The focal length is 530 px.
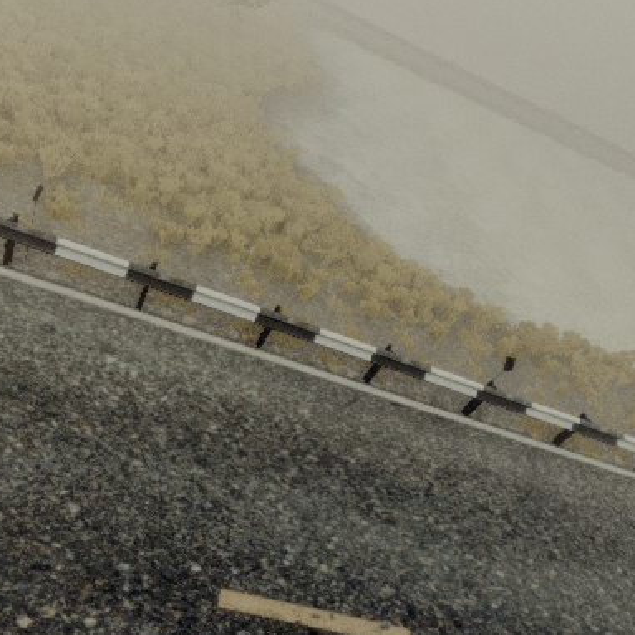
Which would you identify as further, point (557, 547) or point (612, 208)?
point (612, 208)

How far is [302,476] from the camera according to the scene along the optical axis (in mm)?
7217

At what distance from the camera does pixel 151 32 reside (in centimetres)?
1721

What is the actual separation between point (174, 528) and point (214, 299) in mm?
3202

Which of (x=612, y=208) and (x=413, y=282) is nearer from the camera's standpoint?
(x=413, y=282)

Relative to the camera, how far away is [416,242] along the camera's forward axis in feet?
50.2

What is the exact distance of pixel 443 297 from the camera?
1217cm

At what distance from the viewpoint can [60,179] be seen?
963 centimetres

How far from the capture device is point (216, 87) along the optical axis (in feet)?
52.3

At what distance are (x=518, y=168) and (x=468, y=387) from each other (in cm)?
2255

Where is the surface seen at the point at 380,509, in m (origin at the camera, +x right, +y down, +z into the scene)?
(0.81, 2.48, 7.41)

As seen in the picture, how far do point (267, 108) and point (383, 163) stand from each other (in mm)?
4651

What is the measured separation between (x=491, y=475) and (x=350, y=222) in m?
6.82

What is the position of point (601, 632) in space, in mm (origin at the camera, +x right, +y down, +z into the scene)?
(3681, 4037, 7667)

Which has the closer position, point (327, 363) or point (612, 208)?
point (327, 363)

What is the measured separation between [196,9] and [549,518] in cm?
2192

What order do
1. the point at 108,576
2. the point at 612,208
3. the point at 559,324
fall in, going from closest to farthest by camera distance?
the point at 108,576 < the point at 559,324 < the point at 612,208

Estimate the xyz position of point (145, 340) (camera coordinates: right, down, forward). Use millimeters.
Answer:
(-2504, 295, 7661)

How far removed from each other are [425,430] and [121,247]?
6.00m

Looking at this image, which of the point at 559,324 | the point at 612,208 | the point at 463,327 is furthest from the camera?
the point at 612,208
